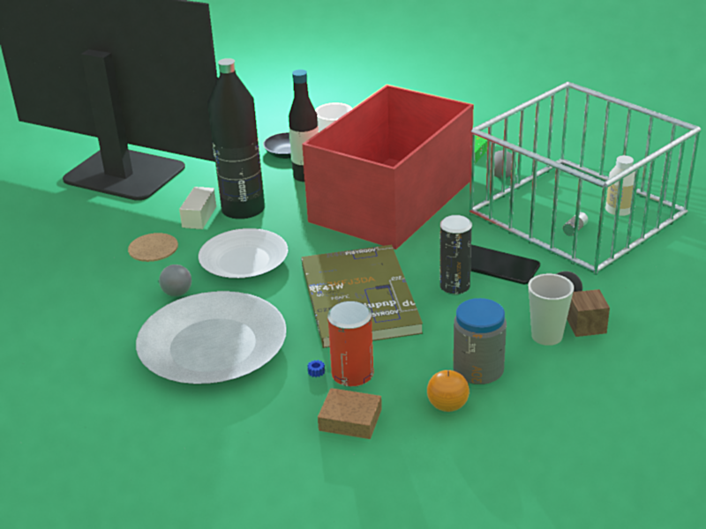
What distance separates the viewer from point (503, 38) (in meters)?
2.76

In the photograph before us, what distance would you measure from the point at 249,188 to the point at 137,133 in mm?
295

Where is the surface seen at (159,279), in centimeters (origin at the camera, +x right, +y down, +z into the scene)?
(-33.7, 2.7, 182.0)

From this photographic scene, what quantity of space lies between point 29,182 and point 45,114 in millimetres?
152

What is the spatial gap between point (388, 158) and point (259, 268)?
0.47 metres

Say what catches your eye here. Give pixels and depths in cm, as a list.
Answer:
- cup [549,307]: 163.1 cm

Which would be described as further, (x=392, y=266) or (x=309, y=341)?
(x=392, y=266)

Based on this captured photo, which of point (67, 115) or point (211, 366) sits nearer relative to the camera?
point (211, 366)

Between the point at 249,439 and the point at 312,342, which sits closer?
the point at 249,439

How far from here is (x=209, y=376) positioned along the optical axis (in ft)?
5.38

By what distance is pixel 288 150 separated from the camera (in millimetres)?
2273

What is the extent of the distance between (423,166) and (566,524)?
782 mm

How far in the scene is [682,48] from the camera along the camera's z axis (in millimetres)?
2660

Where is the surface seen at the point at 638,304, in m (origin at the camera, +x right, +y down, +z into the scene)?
(0.482, 0.068, 1.765)

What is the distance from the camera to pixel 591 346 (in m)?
1.68

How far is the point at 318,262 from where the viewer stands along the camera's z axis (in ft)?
6.15

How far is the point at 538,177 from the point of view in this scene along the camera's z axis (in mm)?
2138

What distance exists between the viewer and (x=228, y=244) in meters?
1.96
